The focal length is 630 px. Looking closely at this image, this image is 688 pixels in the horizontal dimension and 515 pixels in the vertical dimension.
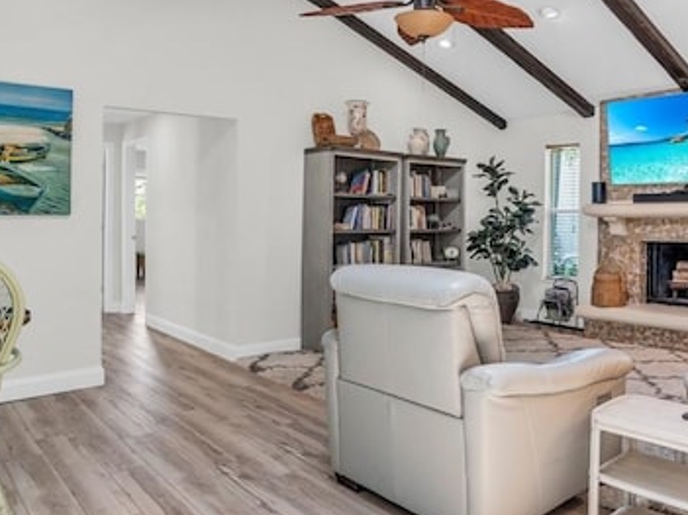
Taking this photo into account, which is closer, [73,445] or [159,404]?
[73,445]

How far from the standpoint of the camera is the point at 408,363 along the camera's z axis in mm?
2485

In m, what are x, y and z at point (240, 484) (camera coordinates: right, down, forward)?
(-0.45, 1.03, 3.08)

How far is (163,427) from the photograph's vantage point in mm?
3892

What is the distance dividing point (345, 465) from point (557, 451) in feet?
3.17

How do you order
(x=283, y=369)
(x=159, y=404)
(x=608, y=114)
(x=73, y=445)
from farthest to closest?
(x=608, y=114) > (x=283, y=369) > (x=159, y=404) > (x=73, y=445)

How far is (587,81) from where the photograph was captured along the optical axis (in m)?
5.86

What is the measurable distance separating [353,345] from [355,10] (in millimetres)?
1698

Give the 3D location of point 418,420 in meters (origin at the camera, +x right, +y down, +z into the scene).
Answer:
(0.30, 0.63, 2.49)

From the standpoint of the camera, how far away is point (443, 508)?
244 cm

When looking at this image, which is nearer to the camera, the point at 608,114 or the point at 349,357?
the point at 349,357

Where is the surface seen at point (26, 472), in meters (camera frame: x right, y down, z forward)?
(-1.47, 1.00, 3.30)

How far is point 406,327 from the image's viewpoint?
2463 mm

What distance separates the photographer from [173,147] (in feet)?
21.1

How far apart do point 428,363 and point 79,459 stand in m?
2.03

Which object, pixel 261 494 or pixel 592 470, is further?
pixel 261 494

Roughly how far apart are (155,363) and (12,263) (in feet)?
4.72

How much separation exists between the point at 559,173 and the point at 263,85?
3454 millimetres

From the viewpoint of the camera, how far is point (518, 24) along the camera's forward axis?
3.14 meters

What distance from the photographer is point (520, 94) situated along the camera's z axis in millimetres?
6490

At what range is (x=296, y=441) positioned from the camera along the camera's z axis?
3.60 m

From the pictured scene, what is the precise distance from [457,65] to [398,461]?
15.3 feet

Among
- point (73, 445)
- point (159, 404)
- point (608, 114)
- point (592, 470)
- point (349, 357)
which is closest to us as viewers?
point (592, 470)
